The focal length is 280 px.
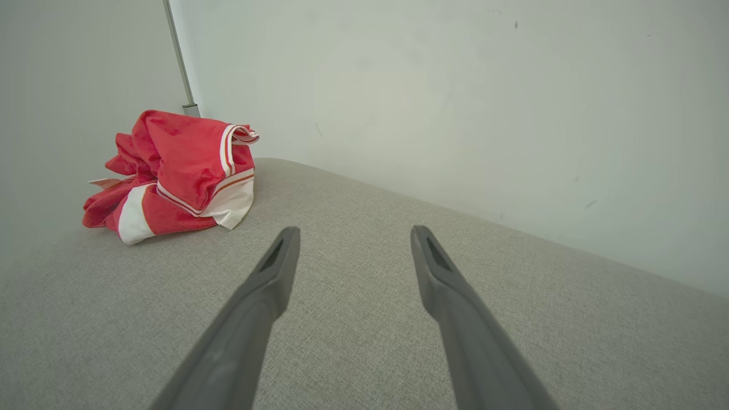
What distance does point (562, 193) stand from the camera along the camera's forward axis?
0.45m

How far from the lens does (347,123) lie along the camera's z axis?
0.63 m

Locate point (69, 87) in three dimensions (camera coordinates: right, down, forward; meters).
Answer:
(-0.695, -0.276, 0.629)

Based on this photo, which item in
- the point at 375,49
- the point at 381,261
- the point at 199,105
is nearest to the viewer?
the point at 381,261

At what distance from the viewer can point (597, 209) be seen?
1.403 feet

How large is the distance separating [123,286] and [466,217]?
389 mm

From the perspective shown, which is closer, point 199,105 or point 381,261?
point 381,261

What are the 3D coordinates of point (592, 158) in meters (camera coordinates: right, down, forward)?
(0.340, -0.067, 0.405)

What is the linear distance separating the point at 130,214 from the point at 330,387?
0.918 feet

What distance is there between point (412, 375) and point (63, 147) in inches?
36.52

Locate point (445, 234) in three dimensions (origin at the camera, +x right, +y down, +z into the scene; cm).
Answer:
(9.7, 3.6, 33.0)

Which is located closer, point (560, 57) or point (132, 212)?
point (132, 212)

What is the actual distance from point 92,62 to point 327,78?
591 millimetres

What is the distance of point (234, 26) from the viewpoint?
0.70m

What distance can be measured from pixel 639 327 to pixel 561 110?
1.000ft

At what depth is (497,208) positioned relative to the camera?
0.52 m

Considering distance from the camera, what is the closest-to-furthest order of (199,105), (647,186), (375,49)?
(647,186), (375,49), (199,105)

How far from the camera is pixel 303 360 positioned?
197 millimetres

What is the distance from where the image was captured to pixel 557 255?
12.25 inches

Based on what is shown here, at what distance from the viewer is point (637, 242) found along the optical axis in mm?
414

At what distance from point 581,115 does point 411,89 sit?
0.885ft

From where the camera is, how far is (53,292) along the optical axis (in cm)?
26.3

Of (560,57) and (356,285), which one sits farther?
(560,57)
